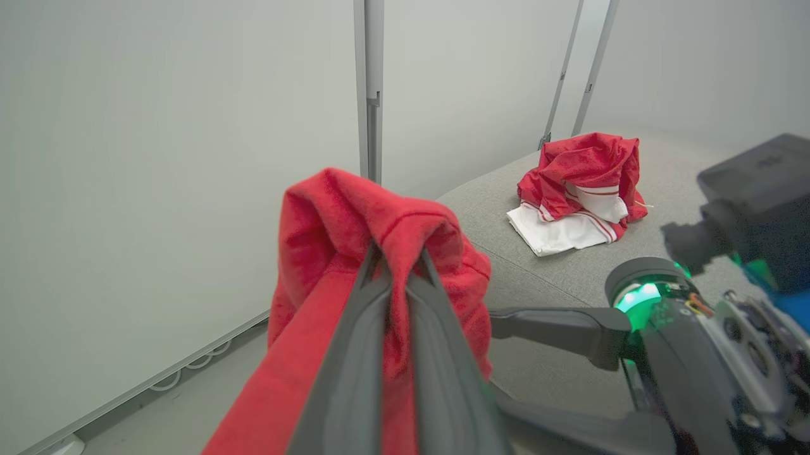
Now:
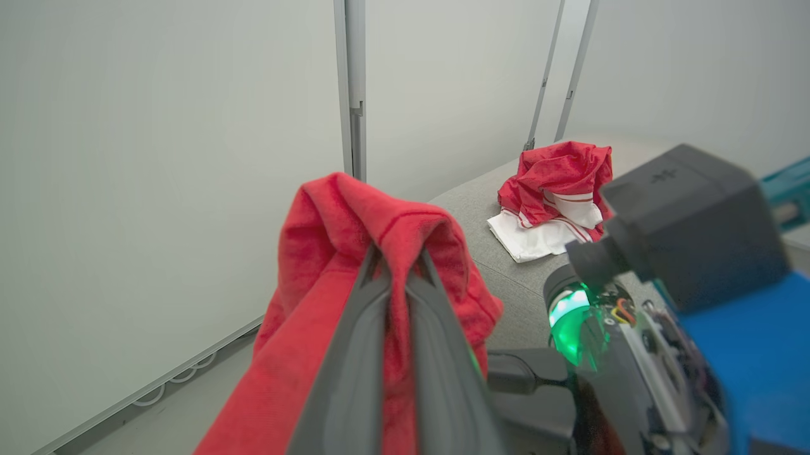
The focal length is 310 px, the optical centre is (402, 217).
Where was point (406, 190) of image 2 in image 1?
[421, 183]
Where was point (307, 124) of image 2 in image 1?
[324, 113]
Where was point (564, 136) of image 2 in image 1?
[583, 129]
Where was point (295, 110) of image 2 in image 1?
[312, 100]
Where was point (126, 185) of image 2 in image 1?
[146, 171]
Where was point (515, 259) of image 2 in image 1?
[536, 253]
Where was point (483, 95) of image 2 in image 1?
[500, 87]
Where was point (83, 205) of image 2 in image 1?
[104, 190]
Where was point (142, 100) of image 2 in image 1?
[163, 87]
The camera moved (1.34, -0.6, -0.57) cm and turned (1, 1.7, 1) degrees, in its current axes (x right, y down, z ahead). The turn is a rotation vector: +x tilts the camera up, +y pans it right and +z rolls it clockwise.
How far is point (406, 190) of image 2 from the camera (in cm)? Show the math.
In image 1: (421, 183)
Lens distortion: small
Without the rotation = (421, 183) rotated by (-1, -1.7, -1) degrees = (411, 188)
Parallax in x = 411 − 406 = 5 px, too small to triangulate
Depth by eye ≈ 92.5 cm
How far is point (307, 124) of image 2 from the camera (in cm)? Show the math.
In image 1: (324, 113)
Lens distortion: small
Without the rotation = (324, 113) rotated by (-1, -1.7, -1) degrees = (313, 120)
Parallax in x = 313 − 307 = 6 px, too small to triangulate
Depth by eye ≈ 60.7 cm
